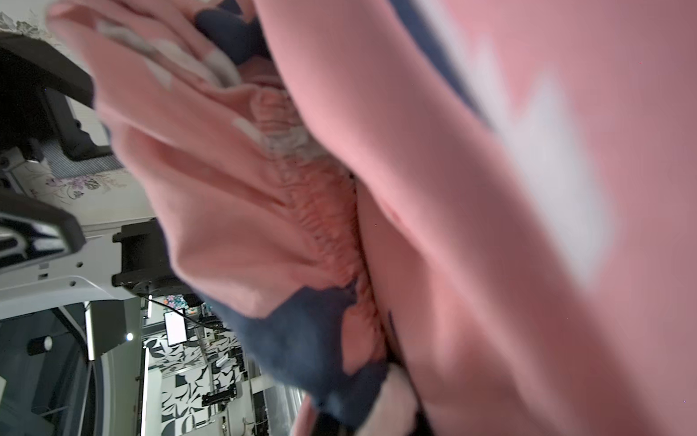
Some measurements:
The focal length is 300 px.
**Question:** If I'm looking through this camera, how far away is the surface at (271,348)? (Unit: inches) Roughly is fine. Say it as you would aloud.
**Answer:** Three inches.

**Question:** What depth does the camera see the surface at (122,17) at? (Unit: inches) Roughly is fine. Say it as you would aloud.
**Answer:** Three inches.

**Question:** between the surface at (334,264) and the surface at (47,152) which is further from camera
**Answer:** The surface at (47,152).

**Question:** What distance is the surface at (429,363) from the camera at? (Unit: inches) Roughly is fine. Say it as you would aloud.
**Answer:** Three inches.

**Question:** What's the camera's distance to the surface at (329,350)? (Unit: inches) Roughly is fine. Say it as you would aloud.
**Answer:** Three inches.

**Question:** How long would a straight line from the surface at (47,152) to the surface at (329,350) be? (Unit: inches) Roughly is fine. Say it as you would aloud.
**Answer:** Eight inches.

